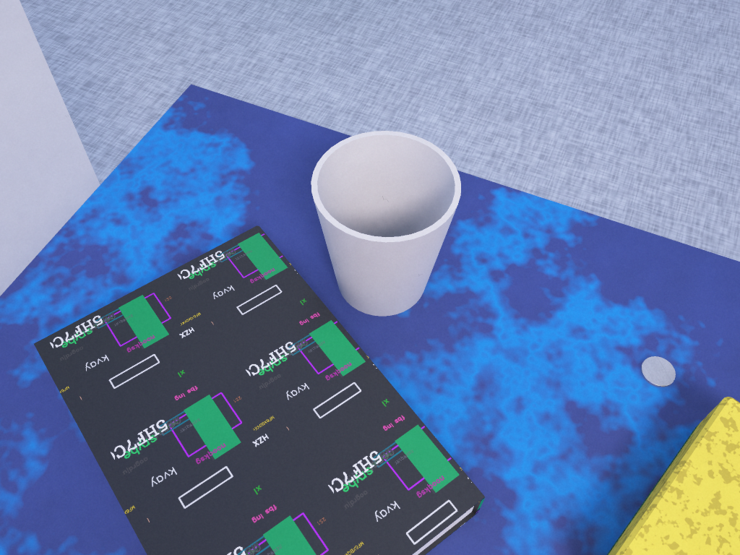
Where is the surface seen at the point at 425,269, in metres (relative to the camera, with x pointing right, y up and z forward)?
(0.029, 0.004, 0.368)

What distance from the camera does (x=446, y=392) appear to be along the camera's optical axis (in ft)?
1.224

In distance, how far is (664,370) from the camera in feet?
1.246

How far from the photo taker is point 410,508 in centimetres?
31.3

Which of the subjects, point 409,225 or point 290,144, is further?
point 290,144

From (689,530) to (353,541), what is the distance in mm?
142

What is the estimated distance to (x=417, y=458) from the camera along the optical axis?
326 millimetres

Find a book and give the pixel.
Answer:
(251, 418)

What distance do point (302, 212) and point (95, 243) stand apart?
126 mm

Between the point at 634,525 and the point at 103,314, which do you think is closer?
the point at 634,525

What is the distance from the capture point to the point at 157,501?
314 millimetres

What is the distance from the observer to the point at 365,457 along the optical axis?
0.327m

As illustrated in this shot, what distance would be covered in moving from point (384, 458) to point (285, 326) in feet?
0.285

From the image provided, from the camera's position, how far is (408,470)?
323 millimetres

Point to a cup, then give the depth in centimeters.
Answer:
(384, 204), 40.2 centimeters

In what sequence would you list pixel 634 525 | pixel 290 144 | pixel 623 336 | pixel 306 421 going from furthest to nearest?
1. pixel 290 144
2. pixel 623 336
3. pixel 306 421
4. pixel 634 525

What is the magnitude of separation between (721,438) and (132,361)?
28.2cm

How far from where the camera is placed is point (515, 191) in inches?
17.94

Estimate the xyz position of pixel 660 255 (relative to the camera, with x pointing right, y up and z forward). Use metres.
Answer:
(0.176, 0.013, 0.427)
